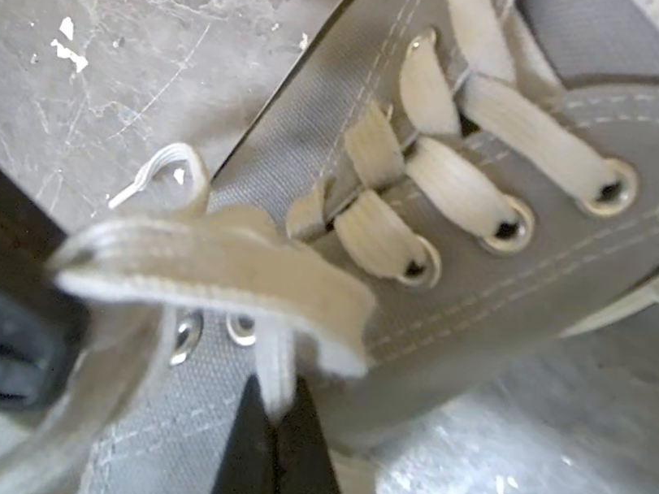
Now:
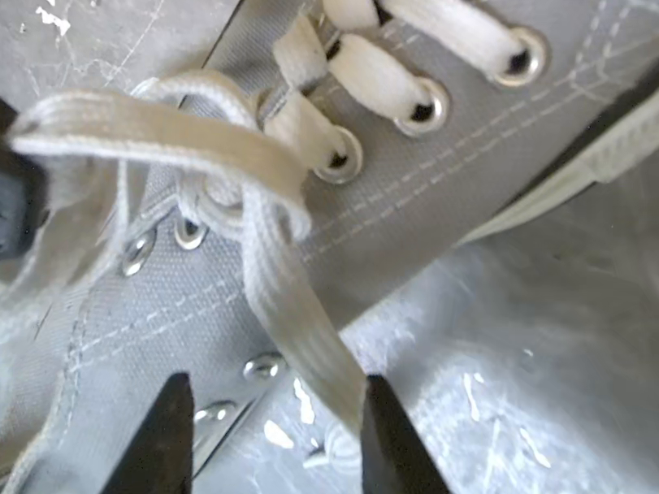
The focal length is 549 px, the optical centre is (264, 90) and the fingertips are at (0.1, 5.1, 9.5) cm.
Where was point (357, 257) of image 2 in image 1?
[423, 365]
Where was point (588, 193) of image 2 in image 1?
[646, 311]
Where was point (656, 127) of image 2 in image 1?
out of view
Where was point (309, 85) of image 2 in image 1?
[382, 184]
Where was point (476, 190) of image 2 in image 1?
[550, 309]
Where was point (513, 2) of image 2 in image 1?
[611, 133]
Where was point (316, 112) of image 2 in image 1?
[395, 218]
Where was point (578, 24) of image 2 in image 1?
out of view
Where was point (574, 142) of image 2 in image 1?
[651, 271]
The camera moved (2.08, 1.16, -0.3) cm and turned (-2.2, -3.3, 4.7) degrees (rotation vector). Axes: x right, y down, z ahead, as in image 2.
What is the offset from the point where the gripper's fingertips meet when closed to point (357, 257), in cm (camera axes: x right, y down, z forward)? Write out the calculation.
Match in image 1: (423, 365)
Lens distortion: small
Corrected for the turn = (423, 365) rotated by (2.2, 3.3, -4.7) degrees = (476, 329)
Shift in x = 476 - 357 = 119 px
Pixels from centre = 476 - 264 = 212 px
Depth = (focal length · move right - pixels from centre · move ahead) / shift = (549 · 2.08 - 212 · (-0.3)) / 119 = (1141.92 - (-63.6)) / 119 = 1205.52 / 119 = 10.1 cm
Right of the camera ≈ 1.7 cm
Down from the camera ≈ 2.9 cm
Offset = (right, down, depth) - fingertips = (1.7, 2.9, 10.1) - (0.1, 5.1, 9.5) = (1.6, -2.2, 0.6) cm
Would closing now pinch that exact spot? no
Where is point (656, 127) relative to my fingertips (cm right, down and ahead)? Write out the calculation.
Match in image 1: out of view, so can't triangulate
Depth ≈ 9.6 cm
Right of the camera = (x - centre x) · depth / focal length = (656 - 264) · 9.6 / 549 = 6.9 cm
Down from the camera = (y - centre y) · depth / focal length = (127 - 90) · 9.6 / 549 = 0.6 cm
Offset = (right, down, depth) - fingertips = (6.9, 0.6, 9.6) - (0.1, 5.1, 9.5) = (6.8, -4.5, 0.1) cm
Would closing now pinch that exact spot? no
